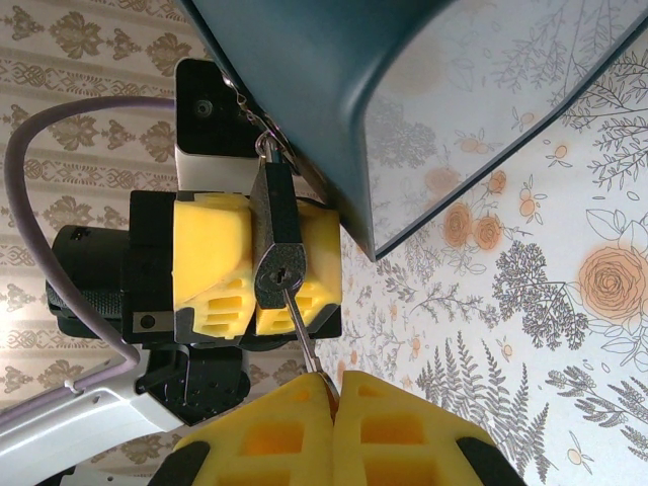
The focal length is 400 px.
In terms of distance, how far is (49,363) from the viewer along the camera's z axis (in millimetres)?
670

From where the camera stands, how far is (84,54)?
0.61 metres

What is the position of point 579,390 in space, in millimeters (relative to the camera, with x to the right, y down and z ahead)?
(147, 86, 227)

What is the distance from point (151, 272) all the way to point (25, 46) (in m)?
0.65

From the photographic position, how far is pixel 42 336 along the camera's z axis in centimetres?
66.0

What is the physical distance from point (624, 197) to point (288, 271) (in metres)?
0.20

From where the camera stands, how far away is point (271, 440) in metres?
0.07

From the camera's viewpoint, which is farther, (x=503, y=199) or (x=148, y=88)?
(x=148, y=88)

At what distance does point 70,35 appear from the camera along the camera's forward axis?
0.60m

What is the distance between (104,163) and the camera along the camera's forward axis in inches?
25.45

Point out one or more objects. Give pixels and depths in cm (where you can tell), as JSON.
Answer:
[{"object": "dark padlock", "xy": [280, 258], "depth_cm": 9.8}, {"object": "dark grey case", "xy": [405, 101]}, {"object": "key", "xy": [305, 339]}]

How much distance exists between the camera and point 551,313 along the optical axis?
9.83 inches

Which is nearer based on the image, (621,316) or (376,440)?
(376,440)

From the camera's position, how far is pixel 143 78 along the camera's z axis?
0.64 metres

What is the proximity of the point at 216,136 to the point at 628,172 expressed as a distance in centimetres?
21.5

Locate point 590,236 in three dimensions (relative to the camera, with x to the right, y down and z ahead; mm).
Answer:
(154, -4, 228)

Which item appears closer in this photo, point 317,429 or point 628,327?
point 317,429

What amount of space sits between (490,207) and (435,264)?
85 millimetres
